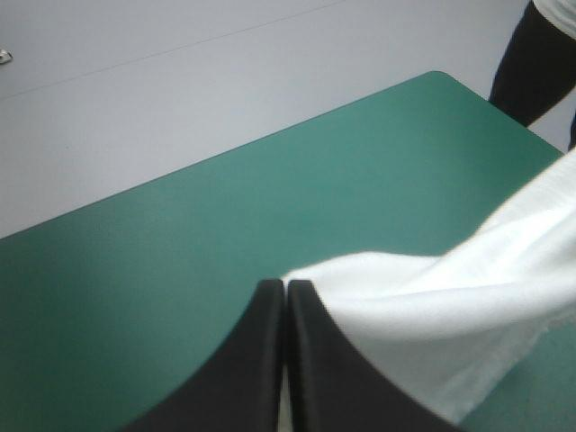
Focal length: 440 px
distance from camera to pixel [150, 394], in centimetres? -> 50.6 centimetres.
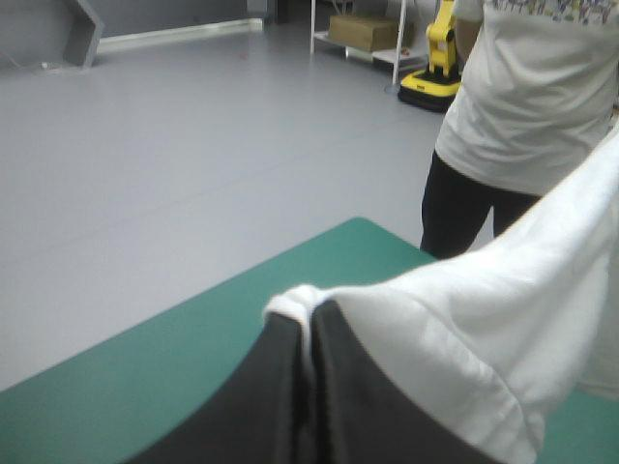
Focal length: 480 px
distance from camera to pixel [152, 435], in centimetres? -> 68.1 centimetres.
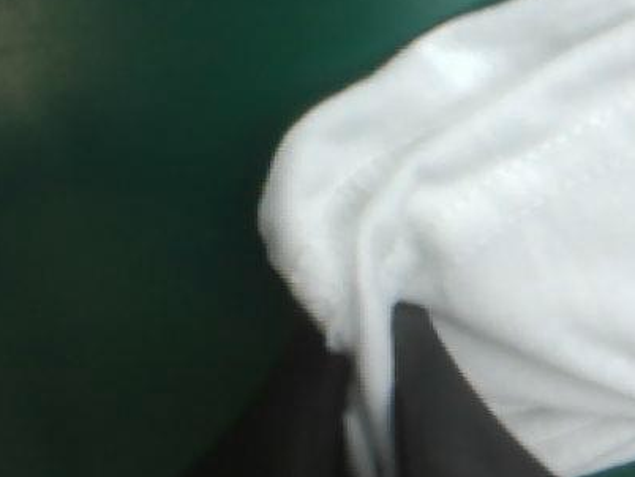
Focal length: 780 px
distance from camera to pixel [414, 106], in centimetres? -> 9.9 centimetres.
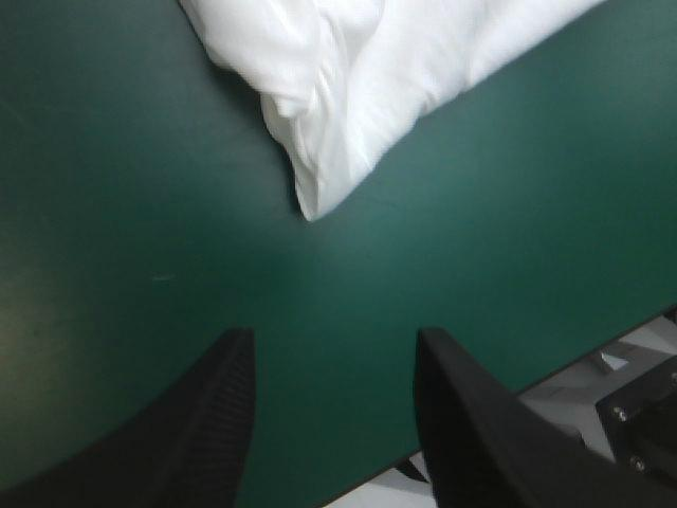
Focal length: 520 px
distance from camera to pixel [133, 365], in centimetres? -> 21.6 centimetres.
